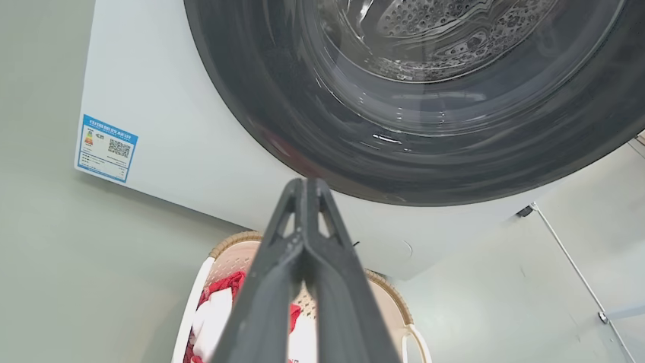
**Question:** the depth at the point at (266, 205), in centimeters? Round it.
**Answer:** That's 56 centimeters.

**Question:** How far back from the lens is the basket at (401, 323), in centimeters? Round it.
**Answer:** Approximately 52 centimeters.

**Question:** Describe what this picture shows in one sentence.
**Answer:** A gray gripper points toward a white front-loading washing machine with a dark round door and a blue-and-white label, with a basket holding red and white fabric beside it.

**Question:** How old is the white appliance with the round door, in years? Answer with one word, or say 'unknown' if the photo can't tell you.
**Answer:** Unknown

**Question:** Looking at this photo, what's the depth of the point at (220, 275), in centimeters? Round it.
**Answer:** Approximately 47 centimeters.

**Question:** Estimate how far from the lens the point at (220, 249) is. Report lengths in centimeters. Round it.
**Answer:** Looks like 44 centimeters.

